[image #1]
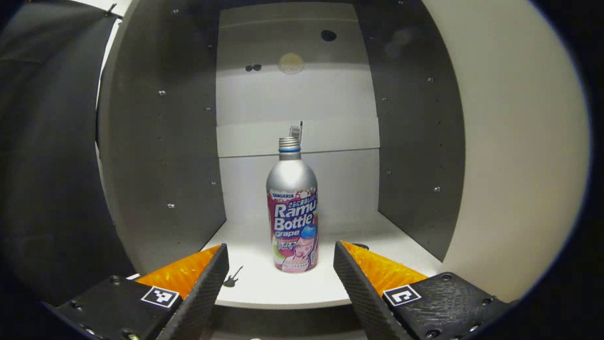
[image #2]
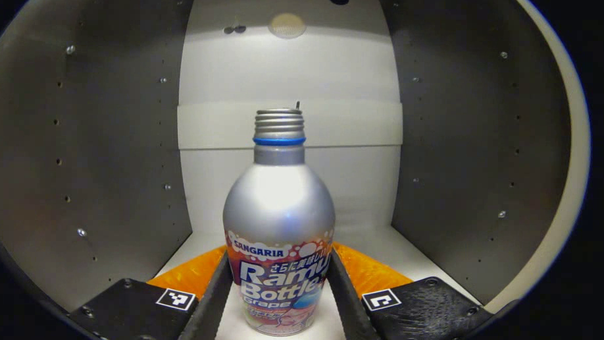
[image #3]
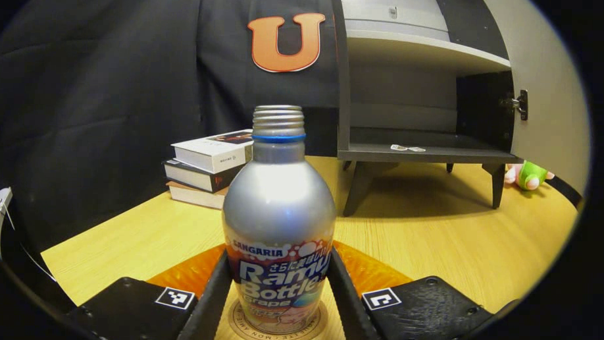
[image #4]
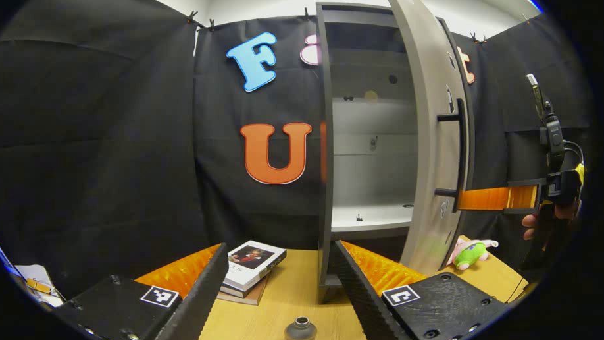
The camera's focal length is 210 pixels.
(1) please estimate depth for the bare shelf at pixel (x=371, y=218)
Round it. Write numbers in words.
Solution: Forty-eight centimetres
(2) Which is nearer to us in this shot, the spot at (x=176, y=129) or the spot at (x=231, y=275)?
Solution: The spot at (x=231, y=275)
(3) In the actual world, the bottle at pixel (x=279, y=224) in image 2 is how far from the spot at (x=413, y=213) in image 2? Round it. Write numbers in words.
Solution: Twenty-four centimetres
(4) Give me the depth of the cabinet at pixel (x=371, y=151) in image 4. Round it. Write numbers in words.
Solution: Sixty-six centimetres
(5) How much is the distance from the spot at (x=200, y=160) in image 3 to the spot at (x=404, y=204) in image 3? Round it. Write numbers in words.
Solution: Thirty-eight centimetres
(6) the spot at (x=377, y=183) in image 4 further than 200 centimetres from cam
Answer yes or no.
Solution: No
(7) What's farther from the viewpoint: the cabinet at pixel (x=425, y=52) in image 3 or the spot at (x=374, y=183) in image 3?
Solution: The spot at (x=374, y=183) in image 3
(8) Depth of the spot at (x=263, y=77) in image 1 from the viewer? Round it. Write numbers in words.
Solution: Thirty-eight centimetres
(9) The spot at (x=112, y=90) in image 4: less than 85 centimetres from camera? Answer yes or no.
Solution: Yes
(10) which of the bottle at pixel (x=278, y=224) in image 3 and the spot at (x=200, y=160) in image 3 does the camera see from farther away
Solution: The spot at (x=200, y=160) in image 3
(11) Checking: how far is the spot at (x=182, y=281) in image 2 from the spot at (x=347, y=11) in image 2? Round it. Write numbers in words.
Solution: Forty-two centimetres
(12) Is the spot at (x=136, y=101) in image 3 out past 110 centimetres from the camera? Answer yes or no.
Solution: No
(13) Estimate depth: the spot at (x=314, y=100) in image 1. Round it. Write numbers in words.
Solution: Thirty-nine centimetres
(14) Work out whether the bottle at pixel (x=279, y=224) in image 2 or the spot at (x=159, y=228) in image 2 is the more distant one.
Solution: The spot at (x=159, y=228) in image 2
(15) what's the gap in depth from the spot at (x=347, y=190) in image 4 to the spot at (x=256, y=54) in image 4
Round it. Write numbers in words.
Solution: Eighteen centimetres
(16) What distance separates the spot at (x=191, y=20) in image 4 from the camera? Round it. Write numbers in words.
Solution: Sixty-nine centimetres
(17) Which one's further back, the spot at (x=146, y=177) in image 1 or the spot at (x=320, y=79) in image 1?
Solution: The spot at (x=320, y=79) in image 1
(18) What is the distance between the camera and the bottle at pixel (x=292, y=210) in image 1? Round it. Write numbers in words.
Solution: Twenty-two centimetres
